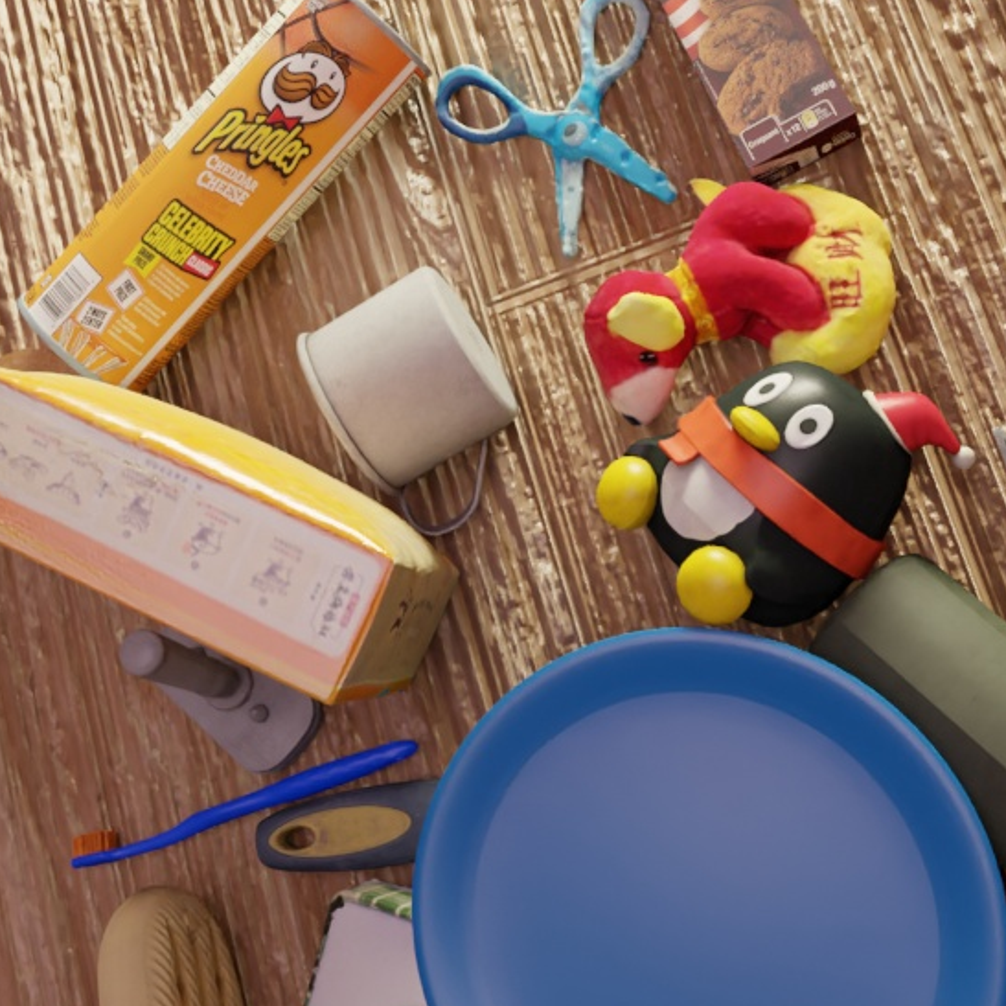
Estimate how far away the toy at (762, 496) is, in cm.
68.1
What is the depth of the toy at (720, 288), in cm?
72.6
